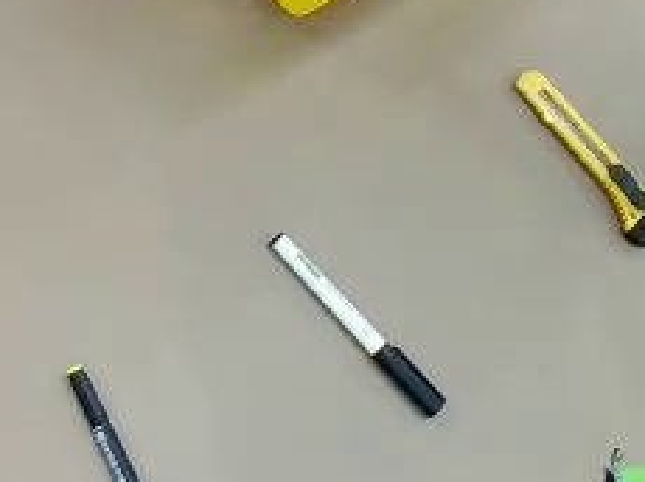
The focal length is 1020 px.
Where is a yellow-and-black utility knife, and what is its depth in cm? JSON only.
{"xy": [635, 211], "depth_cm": 65.4}
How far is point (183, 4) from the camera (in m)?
0.628
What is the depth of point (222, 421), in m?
0.536
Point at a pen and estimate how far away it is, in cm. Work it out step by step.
Location: (379, 351)
Opposite edges: (276, 236), (438, 411)
Apparent span = √((438 − 276)² + (411 − 236)²) = 238 px
Actual span ≈ 13.7 cm
Distance from the camera = focal length × actual span / apparent span = 1020 × 13.7 / 238 = 58.7 cm
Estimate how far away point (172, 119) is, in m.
0.596
